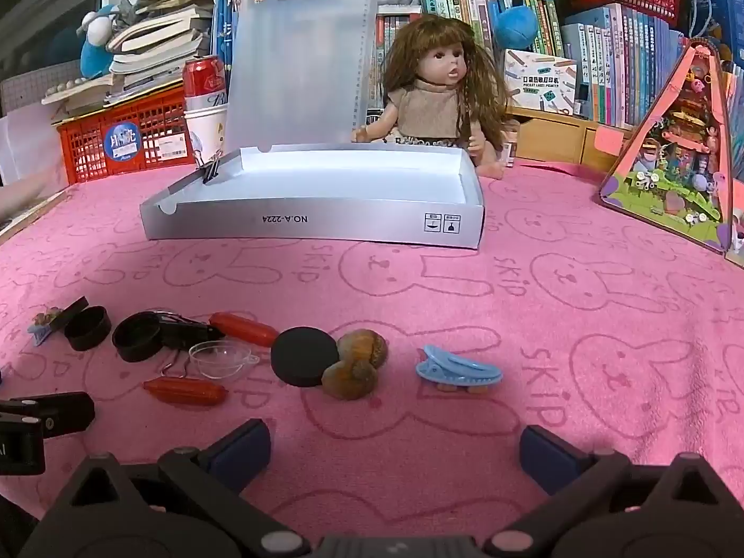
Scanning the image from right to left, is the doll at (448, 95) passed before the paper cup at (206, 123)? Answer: yes
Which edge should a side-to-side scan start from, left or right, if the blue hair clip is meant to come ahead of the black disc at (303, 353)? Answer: right
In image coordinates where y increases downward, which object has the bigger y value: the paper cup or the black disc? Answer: the black disc
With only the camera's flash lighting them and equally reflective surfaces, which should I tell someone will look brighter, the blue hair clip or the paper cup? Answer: the blue hair clip
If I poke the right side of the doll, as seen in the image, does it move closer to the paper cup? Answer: yes
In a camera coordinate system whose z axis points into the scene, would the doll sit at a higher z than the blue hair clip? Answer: yes
